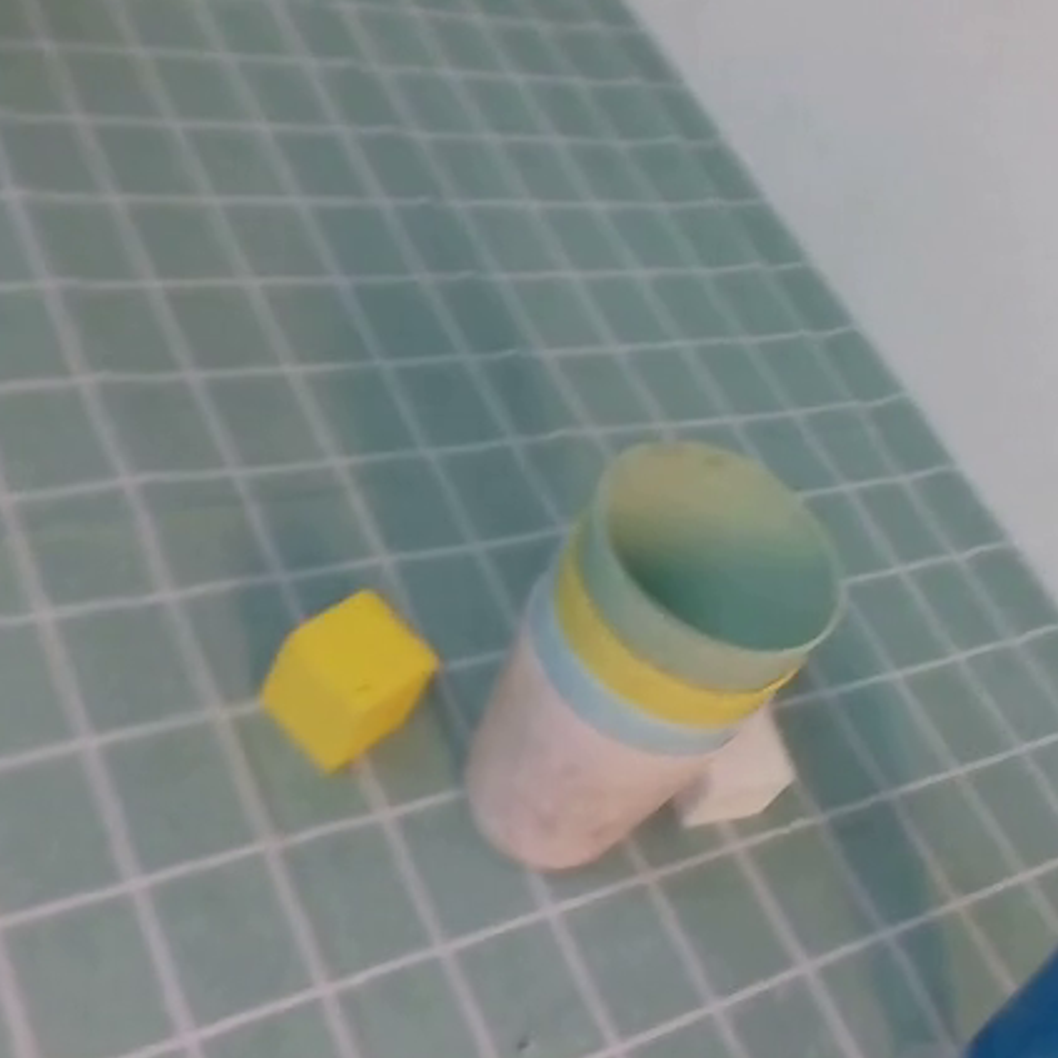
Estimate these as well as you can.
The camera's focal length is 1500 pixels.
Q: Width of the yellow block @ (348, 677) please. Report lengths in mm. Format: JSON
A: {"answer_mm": 49}
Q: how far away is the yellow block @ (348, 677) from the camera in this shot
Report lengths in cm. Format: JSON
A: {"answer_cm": 45.2}
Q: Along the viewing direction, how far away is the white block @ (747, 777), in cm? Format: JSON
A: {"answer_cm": 51.5}
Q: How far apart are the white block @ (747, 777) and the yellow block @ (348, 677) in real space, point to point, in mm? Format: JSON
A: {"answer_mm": 145}
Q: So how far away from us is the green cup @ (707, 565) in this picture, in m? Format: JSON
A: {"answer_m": 0.454}
